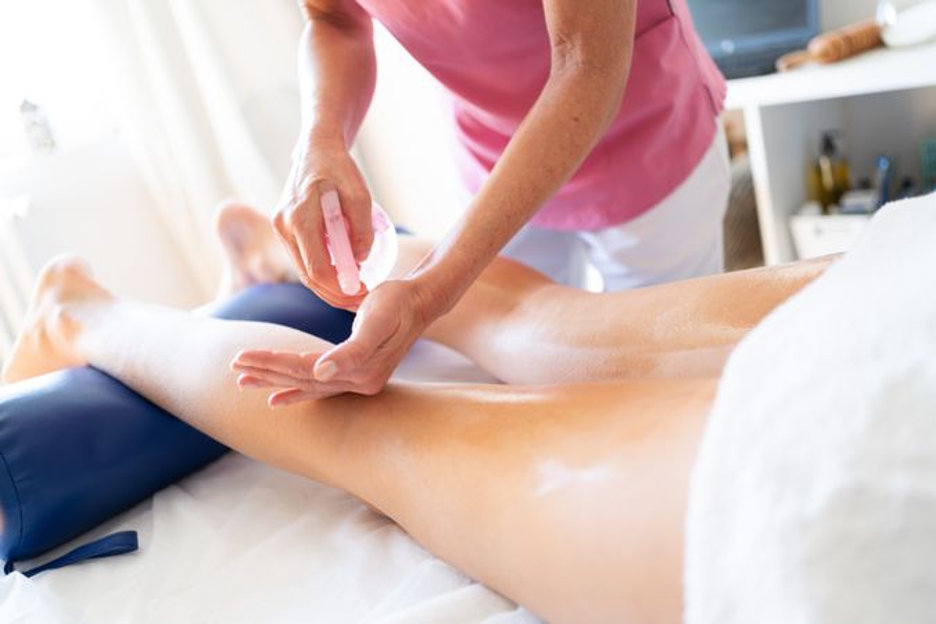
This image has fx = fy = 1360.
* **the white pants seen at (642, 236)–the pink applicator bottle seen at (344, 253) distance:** 0.5 m
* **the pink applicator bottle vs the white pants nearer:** The pink applicator bottle
